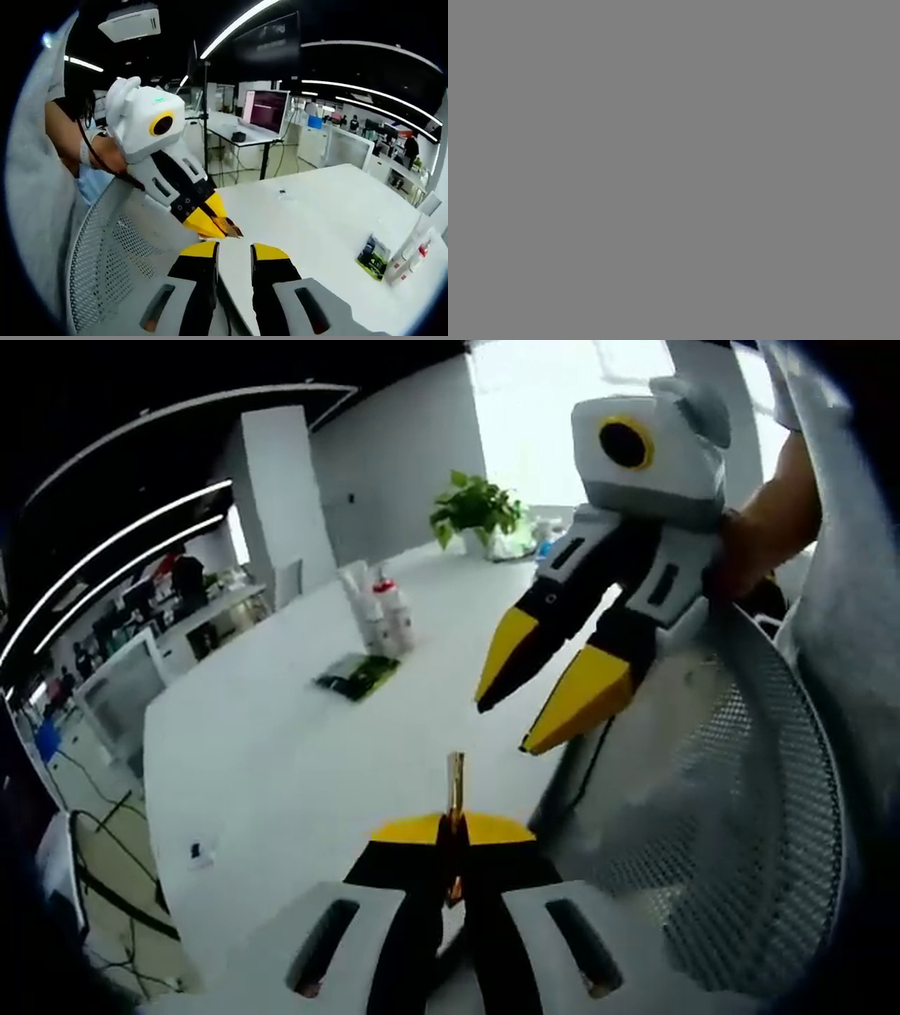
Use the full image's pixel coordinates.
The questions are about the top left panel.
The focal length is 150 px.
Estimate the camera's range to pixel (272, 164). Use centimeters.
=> about 259.0 centimeters
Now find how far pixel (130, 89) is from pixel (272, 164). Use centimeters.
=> about 262.5 centimeters
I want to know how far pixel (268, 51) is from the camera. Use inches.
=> about 19.5 inches
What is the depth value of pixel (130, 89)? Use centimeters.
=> about 9.1 centimeters
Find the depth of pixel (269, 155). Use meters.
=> about 2.974 meters
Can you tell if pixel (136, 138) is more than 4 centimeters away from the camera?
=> yep
